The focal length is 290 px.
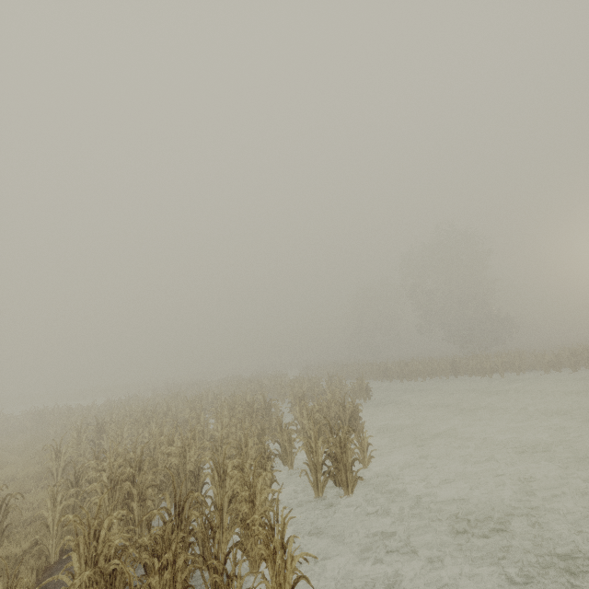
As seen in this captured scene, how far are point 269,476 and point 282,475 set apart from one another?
282cm

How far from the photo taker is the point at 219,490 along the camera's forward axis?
612 cm

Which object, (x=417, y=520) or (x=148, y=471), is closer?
(x=417, y=520)

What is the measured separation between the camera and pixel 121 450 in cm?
826

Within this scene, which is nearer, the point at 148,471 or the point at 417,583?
the point at 417,583

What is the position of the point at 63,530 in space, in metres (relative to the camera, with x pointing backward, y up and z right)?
(-6.41, -5.14, -5.02)

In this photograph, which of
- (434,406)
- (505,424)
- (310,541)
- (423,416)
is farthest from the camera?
(434,406)

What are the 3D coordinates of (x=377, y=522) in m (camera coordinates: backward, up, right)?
(-6.67, -5.16, 1.89)

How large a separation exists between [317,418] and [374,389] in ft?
49.1

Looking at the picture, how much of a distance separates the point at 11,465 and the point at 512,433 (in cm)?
2033

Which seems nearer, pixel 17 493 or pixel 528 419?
pixel 17 493

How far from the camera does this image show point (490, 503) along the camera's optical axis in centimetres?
700

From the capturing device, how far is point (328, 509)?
739 cm

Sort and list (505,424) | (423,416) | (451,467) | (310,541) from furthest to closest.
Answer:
(423,416) > (505,424) > (451,467) > (310,541)

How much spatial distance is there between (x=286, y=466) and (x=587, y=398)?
1598 cm

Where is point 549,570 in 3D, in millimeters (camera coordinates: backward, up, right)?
(-4934, -4618, 4278)

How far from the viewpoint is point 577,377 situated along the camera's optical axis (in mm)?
20453

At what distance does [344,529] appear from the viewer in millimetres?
6512

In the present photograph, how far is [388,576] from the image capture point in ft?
16.7

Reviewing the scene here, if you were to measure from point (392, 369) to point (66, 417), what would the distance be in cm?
2603

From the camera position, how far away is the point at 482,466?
29.5ft
